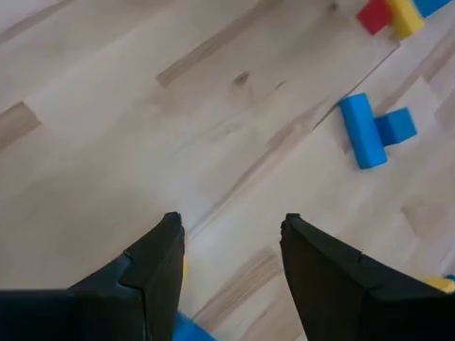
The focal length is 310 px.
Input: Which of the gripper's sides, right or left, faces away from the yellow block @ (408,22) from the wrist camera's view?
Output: Left.
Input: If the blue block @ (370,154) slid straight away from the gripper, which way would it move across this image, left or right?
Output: Right.
